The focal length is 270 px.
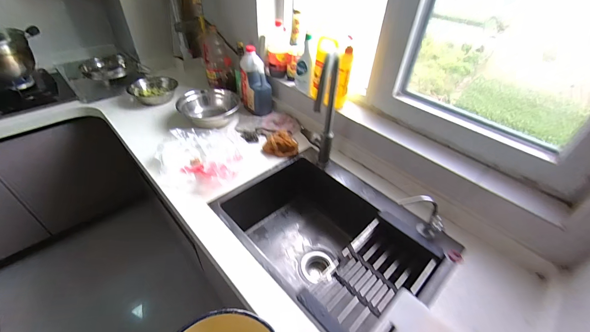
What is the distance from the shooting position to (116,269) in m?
1.504

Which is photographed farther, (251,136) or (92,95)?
(92,95)

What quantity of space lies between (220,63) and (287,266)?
3.187ft

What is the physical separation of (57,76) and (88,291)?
111.1cm

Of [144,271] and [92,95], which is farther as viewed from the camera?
[144,271]

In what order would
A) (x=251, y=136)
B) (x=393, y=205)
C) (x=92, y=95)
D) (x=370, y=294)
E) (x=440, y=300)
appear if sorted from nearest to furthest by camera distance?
(x=440, y=300) → (x=370, y=294) → (x=393, y=205) → (x=251, y=136) → (x=92, y=95)

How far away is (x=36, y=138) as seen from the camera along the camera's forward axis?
48.82 inches

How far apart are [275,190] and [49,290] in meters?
1.289

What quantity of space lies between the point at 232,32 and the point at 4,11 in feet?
4.094

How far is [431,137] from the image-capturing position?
89.0 centimetres

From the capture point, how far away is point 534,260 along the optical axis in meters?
0.673

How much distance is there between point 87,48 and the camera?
173.9cm

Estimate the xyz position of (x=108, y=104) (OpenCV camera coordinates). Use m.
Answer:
(-0.900, -0.295, 1.294)

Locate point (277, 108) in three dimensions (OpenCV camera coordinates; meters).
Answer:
(-0.082, -0.267, 1.234)

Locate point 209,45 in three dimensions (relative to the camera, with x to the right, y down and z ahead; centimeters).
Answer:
(-40.2, -56.7, 126.1)

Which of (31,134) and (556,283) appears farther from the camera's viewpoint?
(31,134)

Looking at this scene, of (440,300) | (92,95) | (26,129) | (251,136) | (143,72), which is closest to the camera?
(440,300)

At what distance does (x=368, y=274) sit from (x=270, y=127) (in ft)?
2.133

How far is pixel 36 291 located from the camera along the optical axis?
1.328 meters

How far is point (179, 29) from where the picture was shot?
1.480 m

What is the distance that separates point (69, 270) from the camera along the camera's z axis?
1.400 meters

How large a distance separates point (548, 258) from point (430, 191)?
0.997 ft

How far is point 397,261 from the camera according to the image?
0.821 metres
